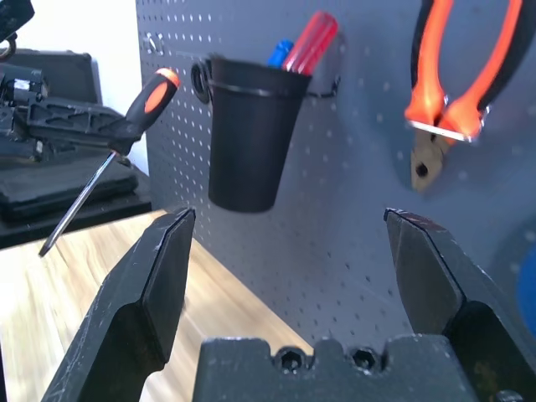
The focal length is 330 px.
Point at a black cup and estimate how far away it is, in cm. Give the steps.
Location: (257, 98)
Opposite edges: (228, 209), (261, 65)
Span in pixels = sqrt((261 - 228)**2 + (209 - 65)**2) = 148 px
True span ~ 11.7 cm
Depth = focal length * true span / span in pixels = 330 * 11.7 / 148 = 26.1 cm
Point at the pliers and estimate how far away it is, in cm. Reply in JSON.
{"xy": [441, 125], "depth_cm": 20.3}
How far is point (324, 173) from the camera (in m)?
0.33
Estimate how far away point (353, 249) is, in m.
0.32
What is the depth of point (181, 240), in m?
0.11
